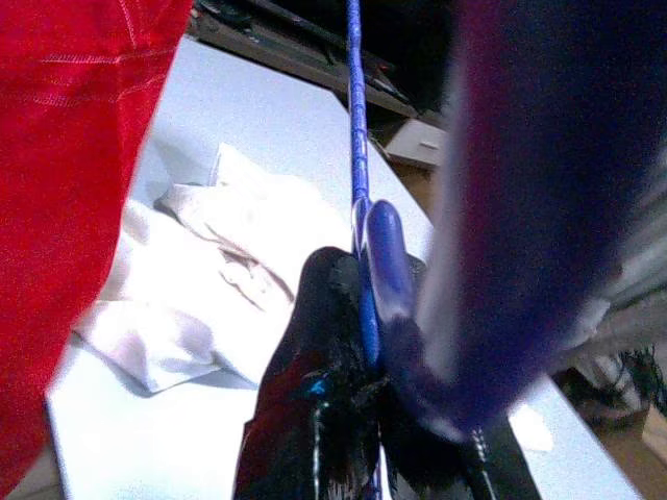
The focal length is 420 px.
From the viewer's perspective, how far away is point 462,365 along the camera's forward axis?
6.5 centimetres

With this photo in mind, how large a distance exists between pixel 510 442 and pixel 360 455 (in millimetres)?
24

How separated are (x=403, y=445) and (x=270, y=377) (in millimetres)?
25

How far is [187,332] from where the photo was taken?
33.0cm

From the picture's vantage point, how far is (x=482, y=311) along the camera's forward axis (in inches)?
2.40

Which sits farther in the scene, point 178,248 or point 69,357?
point 178,248

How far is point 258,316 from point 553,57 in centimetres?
35.5

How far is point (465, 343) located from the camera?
0.210 ft

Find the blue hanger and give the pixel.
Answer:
[356, 156]

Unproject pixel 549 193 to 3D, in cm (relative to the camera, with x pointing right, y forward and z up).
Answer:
(2.6, 5.1, 0.6)

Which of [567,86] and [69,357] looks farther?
[69,357]

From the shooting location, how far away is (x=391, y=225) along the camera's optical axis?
2.98 inches

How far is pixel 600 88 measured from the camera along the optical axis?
0.046 metres

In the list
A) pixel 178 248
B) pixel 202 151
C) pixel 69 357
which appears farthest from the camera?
pixel 202 151

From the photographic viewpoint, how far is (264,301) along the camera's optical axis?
389mm

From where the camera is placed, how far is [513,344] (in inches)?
2.36

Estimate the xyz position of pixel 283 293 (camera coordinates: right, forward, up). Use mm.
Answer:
(-48, 403, -46)

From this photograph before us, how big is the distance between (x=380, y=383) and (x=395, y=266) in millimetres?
20
